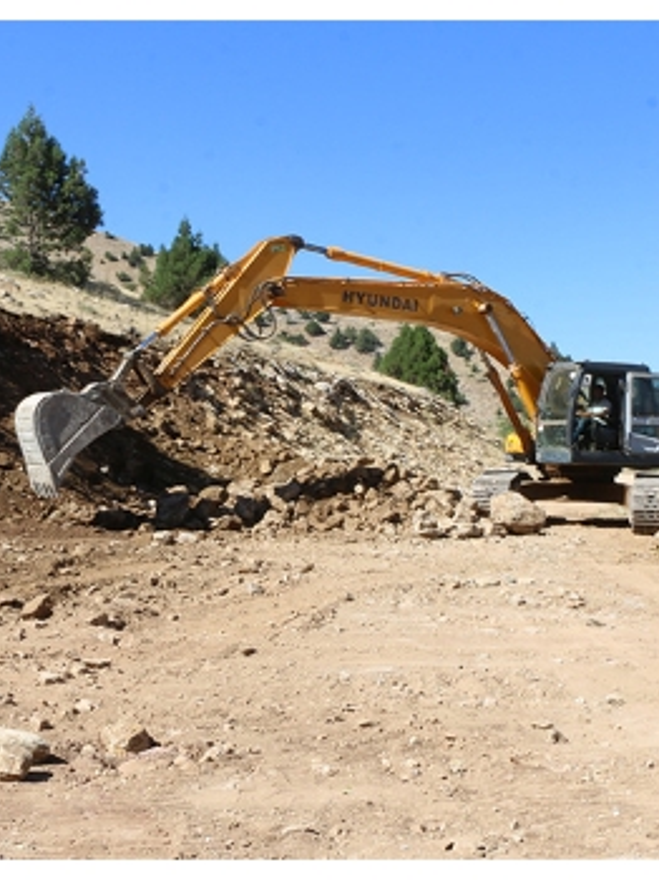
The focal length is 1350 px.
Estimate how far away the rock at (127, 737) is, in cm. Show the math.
Edge pixels: (99, 737), (154, 737)
True size: about 27.7 cm
Apparent size = 154 - 99 = 55 px
Depth = focal length * true size / apparent size = 1350 * 27.7 / 55 = 679.9 cm
